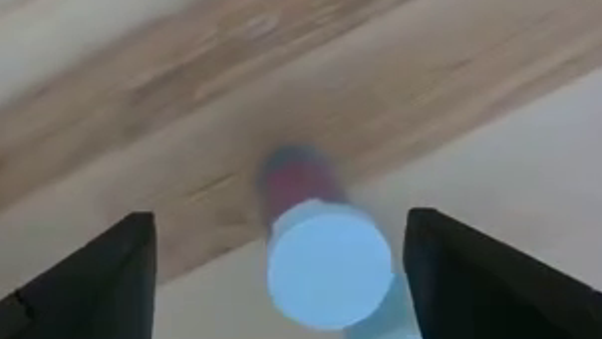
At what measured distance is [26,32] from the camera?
17.2 centimetres

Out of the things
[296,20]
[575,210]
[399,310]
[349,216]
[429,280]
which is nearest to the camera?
[429,280]

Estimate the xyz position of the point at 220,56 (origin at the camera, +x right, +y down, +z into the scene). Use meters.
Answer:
(-0.023, -0.032, 0.182)

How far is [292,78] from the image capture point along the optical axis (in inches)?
7.35

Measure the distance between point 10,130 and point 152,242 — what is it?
10.5 centimetres

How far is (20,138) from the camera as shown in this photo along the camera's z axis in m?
0.180

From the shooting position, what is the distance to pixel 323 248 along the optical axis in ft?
0.445

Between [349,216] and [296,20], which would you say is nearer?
[349,216]

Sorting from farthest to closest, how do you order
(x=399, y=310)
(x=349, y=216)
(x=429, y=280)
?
(x=399, y=310) → (x=349, y=216) → (x=429, y=280)

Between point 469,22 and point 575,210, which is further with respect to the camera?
point 575,210

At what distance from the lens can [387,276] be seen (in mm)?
139

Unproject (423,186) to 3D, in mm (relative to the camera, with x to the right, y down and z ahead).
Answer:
(36, 5, 202)

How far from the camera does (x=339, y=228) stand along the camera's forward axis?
0.135 meters

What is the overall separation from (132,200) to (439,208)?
3.67 inches

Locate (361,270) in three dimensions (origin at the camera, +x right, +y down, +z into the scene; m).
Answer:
(0.012, 0.021, 0.138)

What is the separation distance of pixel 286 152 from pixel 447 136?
48 millimetres

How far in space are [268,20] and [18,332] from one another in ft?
0.436

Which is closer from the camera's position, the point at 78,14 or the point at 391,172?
the point at 78,14

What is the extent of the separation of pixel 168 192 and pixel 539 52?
11.6 centimetres

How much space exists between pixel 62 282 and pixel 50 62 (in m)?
0.117

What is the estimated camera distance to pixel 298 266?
136mm

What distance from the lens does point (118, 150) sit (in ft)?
0.608

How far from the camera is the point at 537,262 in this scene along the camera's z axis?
8.9 cm
